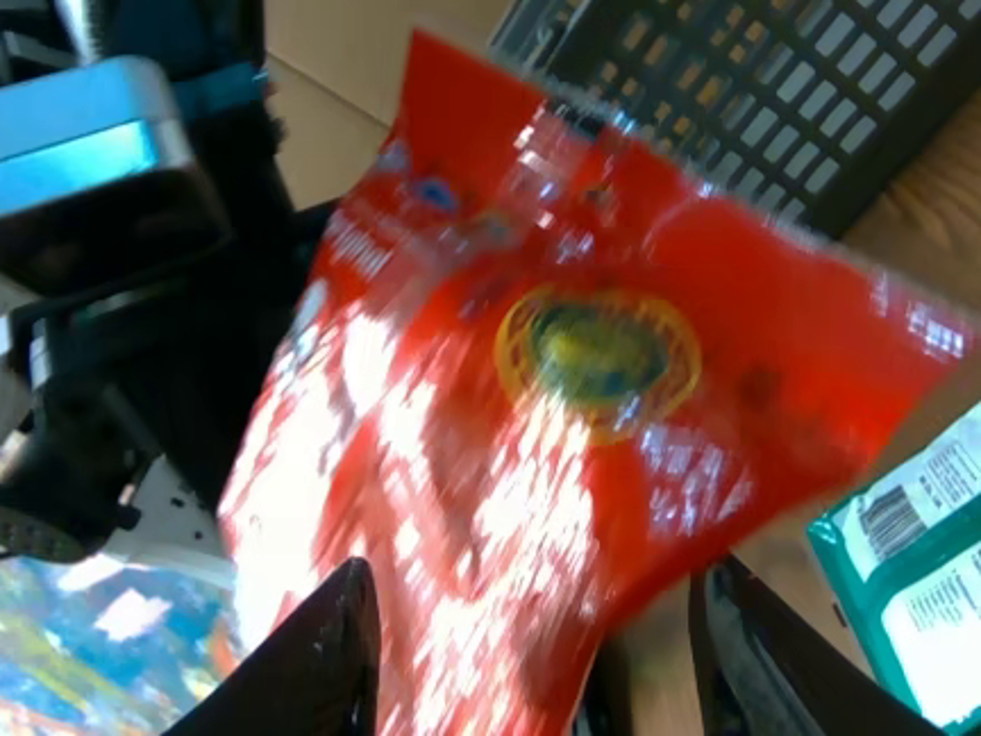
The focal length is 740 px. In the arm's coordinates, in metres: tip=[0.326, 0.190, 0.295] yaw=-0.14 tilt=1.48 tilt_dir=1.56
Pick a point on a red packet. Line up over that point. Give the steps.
Red packet: at (596, 369)
Going straight down, the gripper lands at: (568, 636)
Gap right in the image ≈ 0.021 m
Gap up in the image ≈ 0.028 m
Image right, in the arm's axes = (cos(yaw), sin(yaw)) = (cos(-0.14), sin(-0.14)) = (0.990, -0.140)
Image up, in the arm's axes = (-sin(yaw), cos(yaw)) = (0.140, 0.990)
Move = gap right × image right + gap up × image up = 0.021 × (0.990, -0.140) + 0.028 × (0.140, 0.990) = (0.025, 0.025) m
Goal = tip + move = (0.326, 0.190) + (0.025, 0.025) = (0.351, 0.215) m
Distance to move = √(0.025² + 0.025²) = 0.035 m
Already lined up (within 0.02 m)? 0.035 ≥ 0.02, so no
